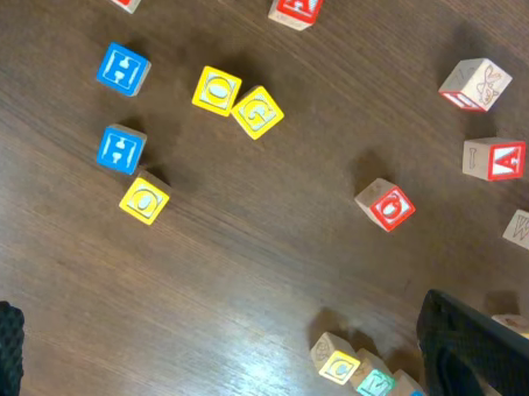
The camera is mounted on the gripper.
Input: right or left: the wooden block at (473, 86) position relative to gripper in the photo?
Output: Right
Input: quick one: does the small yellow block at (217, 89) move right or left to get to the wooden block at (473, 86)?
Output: Right
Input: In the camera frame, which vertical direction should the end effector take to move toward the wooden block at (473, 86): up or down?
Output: Up
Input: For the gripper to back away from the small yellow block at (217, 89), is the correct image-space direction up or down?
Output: Down
